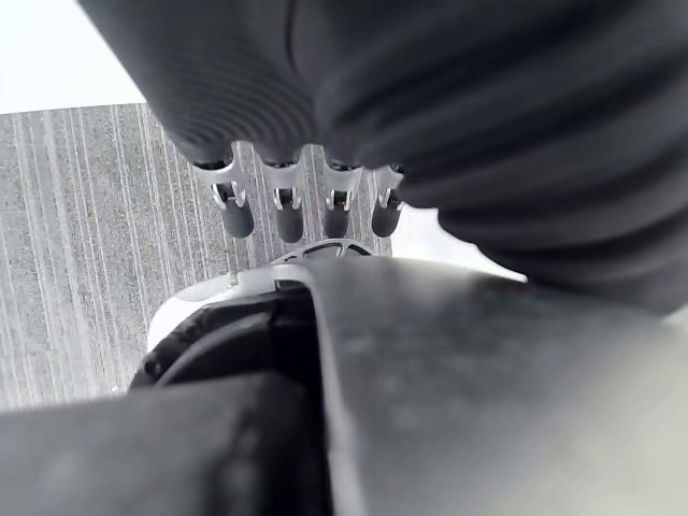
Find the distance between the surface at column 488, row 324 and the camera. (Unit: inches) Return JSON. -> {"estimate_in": 3}
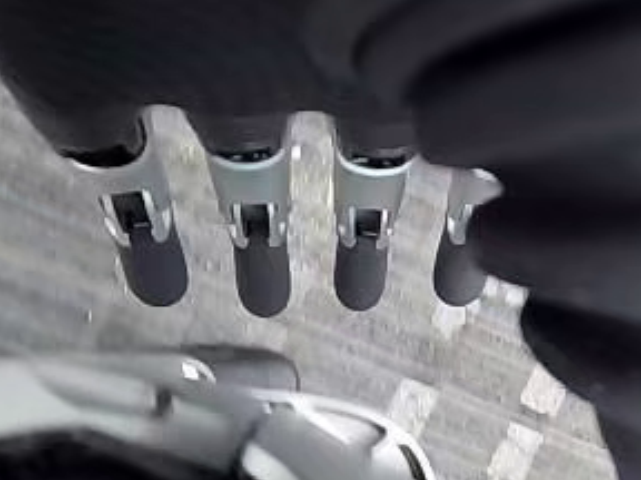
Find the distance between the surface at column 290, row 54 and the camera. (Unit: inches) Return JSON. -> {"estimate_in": 3}
